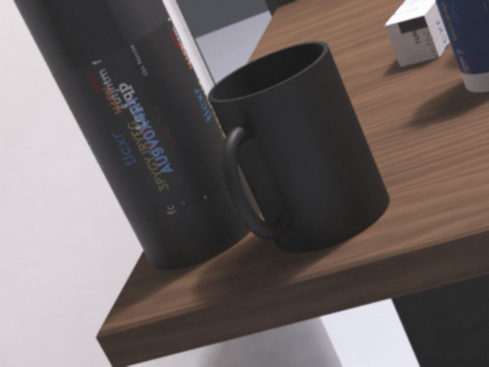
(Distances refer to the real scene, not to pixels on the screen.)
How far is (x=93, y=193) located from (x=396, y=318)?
1183mm

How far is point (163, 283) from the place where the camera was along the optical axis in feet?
2.11

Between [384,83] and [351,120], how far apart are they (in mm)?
251

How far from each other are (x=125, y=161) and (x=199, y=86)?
7.3 centimetres

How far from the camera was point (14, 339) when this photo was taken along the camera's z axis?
2.497 ft

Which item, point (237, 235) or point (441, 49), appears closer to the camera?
point (237, 235)

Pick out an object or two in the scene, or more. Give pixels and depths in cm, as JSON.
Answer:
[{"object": "mug", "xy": [296, 151], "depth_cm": 56.4}]

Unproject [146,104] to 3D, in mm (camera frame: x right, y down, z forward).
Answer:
(-63, -51, 607)

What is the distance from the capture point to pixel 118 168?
2.064ft

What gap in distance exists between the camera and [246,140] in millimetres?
563

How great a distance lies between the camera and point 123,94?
602 millimetres

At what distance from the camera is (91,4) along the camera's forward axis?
22.92 inches

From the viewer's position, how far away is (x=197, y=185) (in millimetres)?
631

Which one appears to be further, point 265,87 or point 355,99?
point 355,99

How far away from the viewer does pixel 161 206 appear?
632 mm

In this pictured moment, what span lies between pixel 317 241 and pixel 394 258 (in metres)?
0.06

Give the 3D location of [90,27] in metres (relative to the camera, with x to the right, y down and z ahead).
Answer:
(-0.095, -0.097, 0.586)

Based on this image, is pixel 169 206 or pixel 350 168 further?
pixel 169 206
